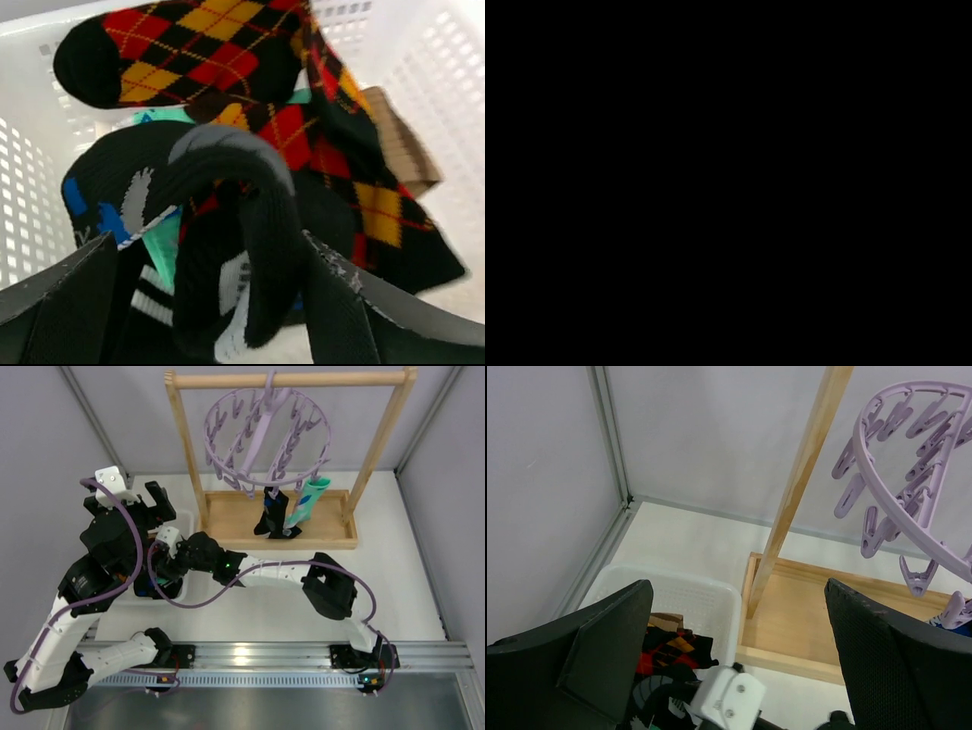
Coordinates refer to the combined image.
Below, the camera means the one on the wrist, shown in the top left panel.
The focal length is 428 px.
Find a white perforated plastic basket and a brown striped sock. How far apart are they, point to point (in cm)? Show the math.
White perforated plastic basket: pixel (9, 49), depth ≈ 26.7 cm
Brown striped sock: pixel (400, 141), depth ≈ 27.8 cm
Gap in the image plane ≈ 25.8 cm
Depth gap = 27.8 - 26.7 = 1.1 cm
Total distance = sqrt(gap in the image plane^2 + depth gap^2) = sqrt(25.8^2 + 1.1^2) = 25.8 cm
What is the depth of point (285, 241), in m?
0.132
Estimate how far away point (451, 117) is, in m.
0.309
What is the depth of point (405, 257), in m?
0.227
